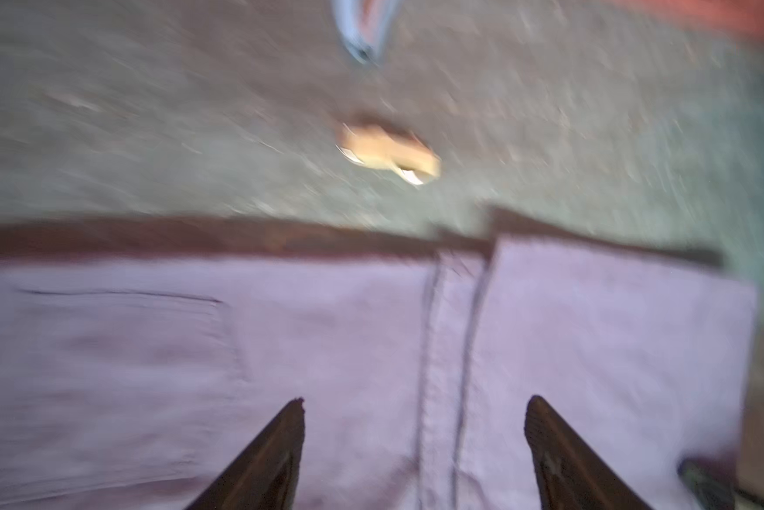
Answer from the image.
Operator question: is the back pocket at pixel (120, 372) on the right of the gripper?
No.
How far do I need to slide sideways to line up with the cloth at pixel (155, 358)?
195 millimetres to the left.
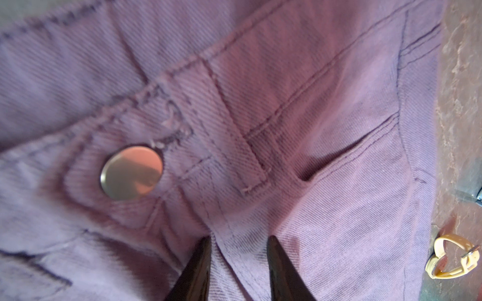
Operator question: is the cloth at pixel (280, 96) on the right of the gripper?
Yes.
